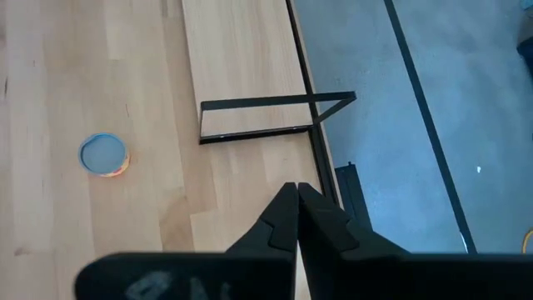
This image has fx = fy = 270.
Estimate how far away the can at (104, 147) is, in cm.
39.9
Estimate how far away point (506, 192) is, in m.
1.75
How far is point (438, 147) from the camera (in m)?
1.70
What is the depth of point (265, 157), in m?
0.49
